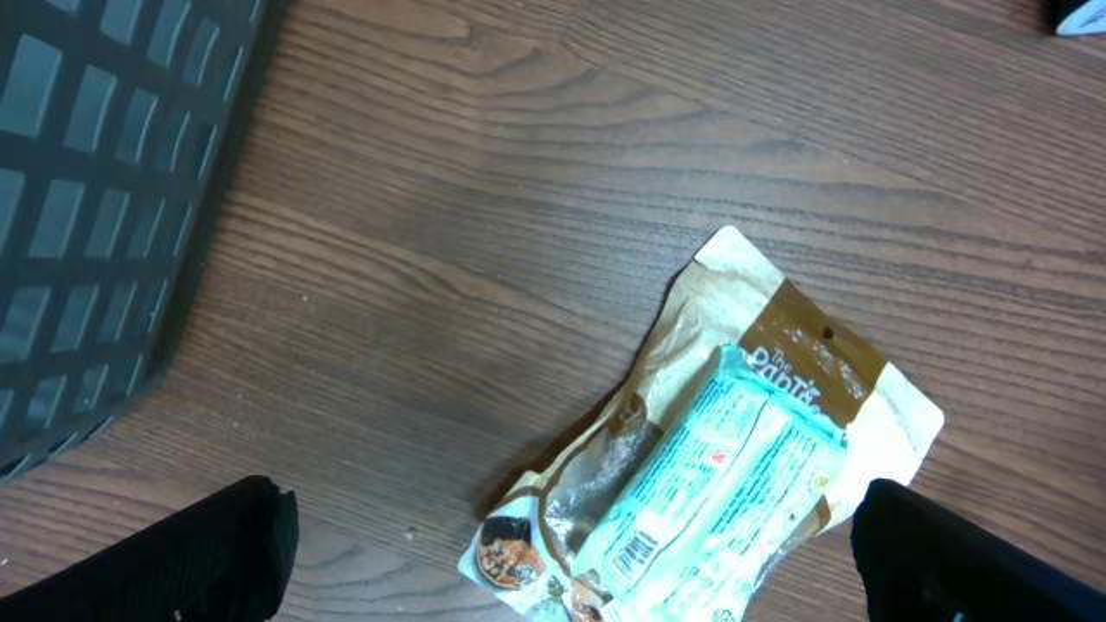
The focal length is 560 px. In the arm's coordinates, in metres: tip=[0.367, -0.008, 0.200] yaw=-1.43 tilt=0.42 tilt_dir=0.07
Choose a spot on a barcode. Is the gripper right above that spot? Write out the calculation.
Barcode: pixel (635, 553)
Spot straight below the gripper: (542, 361)
Offset right in the image ≈ 0.043 m
Offset up in the image ≈ -0.083 m
Image right, in the arm's axes = (cos(yaw), sin(yaw)) = (cos(-1.43), sin(-1.43)) = (0.140, -0.990)
Image up, in the arm's axes = (-sin(yaw), cos(yaw)) = (0.990, 0.140)
Move = offset right · image right + offset up · image up = 0.043 · (0.140, -0.990) + (-0.083) · (0.990, 0.140) = (-0.076, -0.054) m
New position = tip + move = (0.367, -0.008) + (-0.076, -0.054) = (0.291, -0.062) m
Distance to move = √((-0.076)² + (-0.054)²) = 0.093 m
Lined up (within 0.02 m)? 0.093 ≥ 0.02, so no
